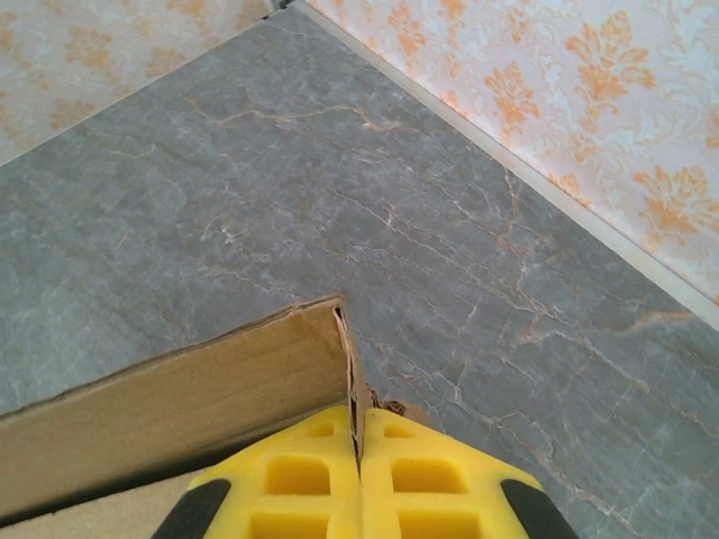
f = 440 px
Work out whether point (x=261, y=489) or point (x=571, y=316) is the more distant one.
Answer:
Point (x=571, y=316).
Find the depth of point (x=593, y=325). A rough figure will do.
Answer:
Approximately 0.27 meters.
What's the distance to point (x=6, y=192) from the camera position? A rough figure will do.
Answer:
Approximately 0.48 meters.
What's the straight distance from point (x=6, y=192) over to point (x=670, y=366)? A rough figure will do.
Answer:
Approximately 0.63 meters.
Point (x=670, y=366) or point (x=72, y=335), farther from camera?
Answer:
Point (x=72, y=335).
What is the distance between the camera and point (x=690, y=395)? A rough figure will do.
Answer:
Approximately 0.24 meters.
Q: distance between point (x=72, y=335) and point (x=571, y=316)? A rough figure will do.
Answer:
Approximately 0.38 meters.
